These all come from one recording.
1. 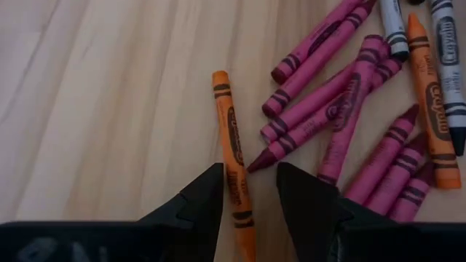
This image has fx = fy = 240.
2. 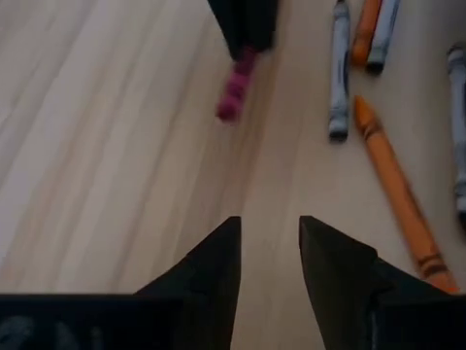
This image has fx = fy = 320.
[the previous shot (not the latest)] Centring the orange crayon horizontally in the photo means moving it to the left.
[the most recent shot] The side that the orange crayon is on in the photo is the right.
